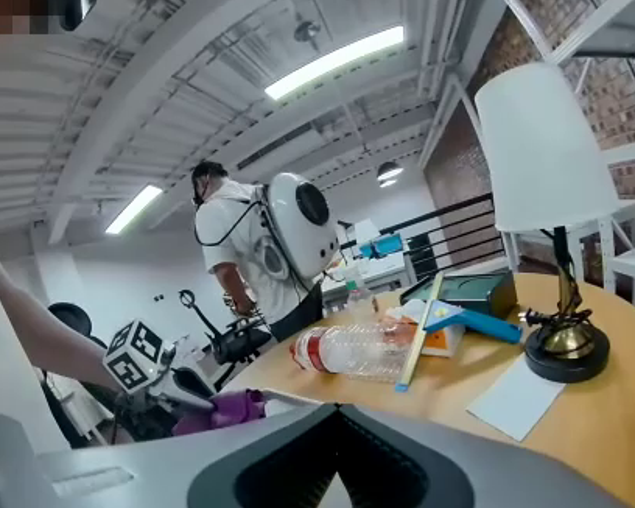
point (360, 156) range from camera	4.727 m.
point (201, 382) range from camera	0.357 m.
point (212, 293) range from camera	4.331 m.
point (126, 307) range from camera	3.072 m.
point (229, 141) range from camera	3.059 m.
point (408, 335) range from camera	0.370 m.
